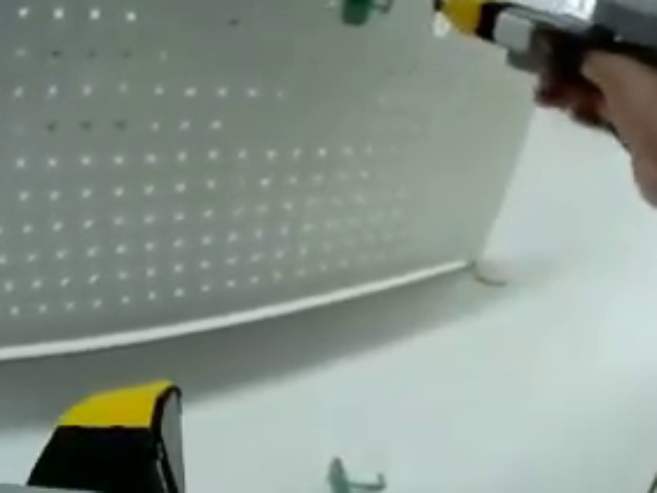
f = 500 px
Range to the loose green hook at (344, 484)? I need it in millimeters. Approximately 341 millimetres.
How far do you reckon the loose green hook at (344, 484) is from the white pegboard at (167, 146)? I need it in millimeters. Approximately 278 millimetres.
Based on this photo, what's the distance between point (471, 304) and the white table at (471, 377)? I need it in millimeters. Approximately 131 millimetres.
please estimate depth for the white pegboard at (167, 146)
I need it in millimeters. Approximately 358 millimetres.
